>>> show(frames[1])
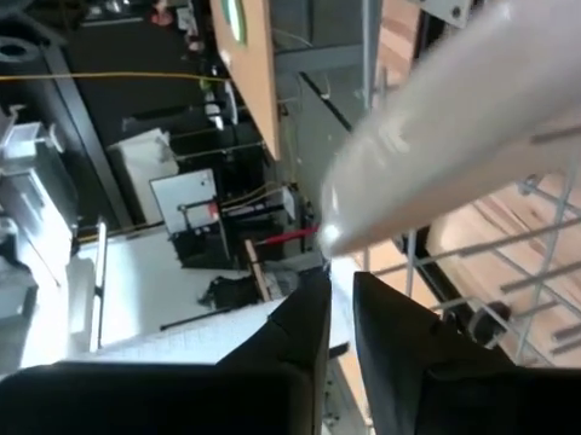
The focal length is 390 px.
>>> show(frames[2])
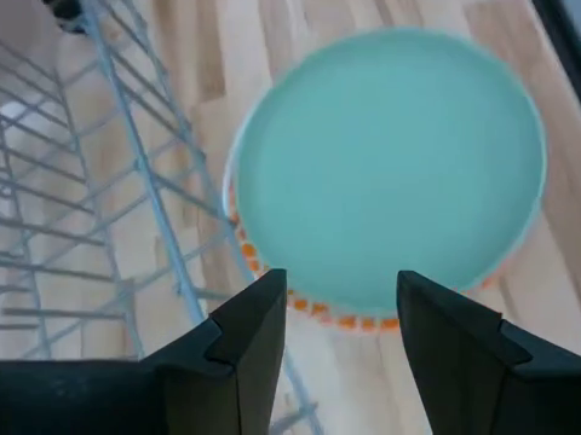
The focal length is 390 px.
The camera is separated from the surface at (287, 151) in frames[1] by 4.36 m.
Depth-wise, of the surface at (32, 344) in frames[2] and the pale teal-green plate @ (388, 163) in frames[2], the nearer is the pale teal-green plate @ (388, 163) in frames[2].
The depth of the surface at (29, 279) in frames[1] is 3.23 m.
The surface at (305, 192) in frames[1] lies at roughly 4.04 m from the camera.
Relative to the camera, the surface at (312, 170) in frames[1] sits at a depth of 3.66 m.
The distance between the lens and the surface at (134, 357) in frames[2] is 0.33 m.
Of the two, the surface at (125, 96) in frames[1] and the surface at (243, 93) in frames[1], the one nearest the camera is the surface at (243, 93) in frames[1].
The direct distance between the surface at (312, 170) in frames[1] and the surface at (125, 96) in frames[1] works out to 1.97 m.
